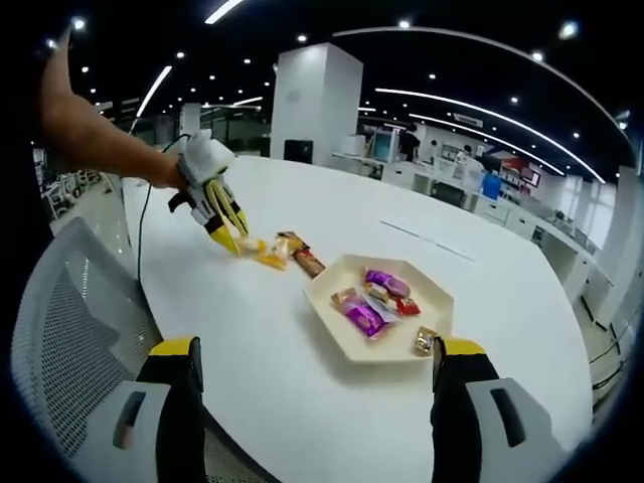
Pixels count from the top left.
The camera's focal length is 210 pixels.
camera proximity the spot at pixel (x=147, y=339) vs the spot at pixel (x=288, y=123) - the spot at pixel (x=147, y=339)
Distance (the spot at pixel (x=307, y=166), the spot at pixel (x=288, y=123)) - 1965 millimeters
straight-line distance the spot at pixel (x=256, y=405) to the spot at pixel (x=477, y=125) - 6879 millimeters
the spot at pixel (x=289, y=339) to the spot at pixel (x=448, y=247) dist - 478 millimeters
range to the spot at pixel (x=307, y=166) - 1360 millimeters
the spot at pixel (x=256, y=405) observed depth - 152 millimeters
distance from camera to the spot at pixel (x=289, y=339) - 230 millimeters
